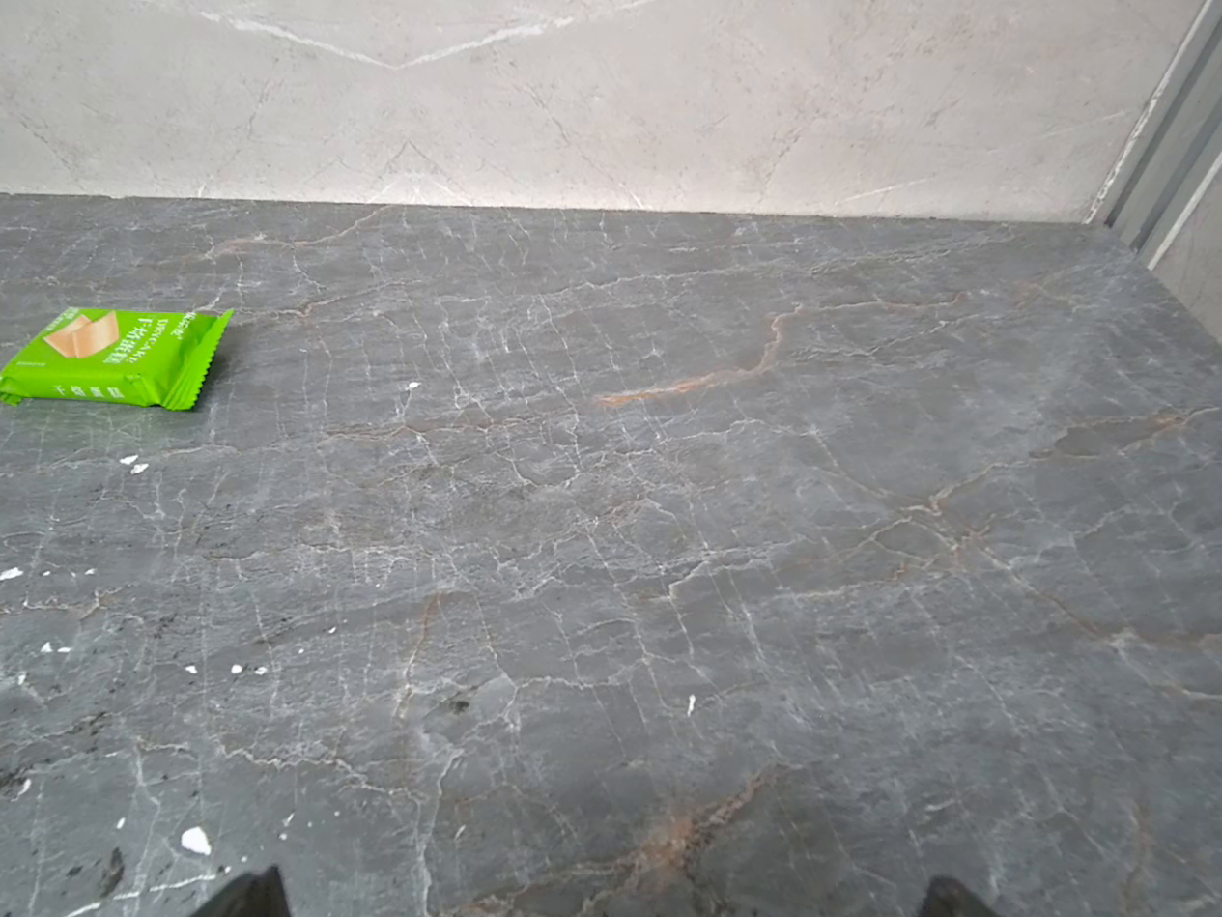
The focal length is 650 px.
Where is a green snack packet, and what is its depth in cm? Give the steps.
Pixel: (127, 358)
Edge pixels: (15, 357), (210, 361)
Apparent span = sqrt((210 - 15)**2 + (361 - 357)**2) = 195 px
True span ~ 7.8 cm
Depth = focal length * true span / apparent span = 650 * 7.8 / 195 = 26.0 cm
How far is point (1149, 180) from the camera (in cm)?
38.5
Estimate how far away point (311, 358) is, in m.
0.29
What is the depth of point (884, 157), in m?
0.40
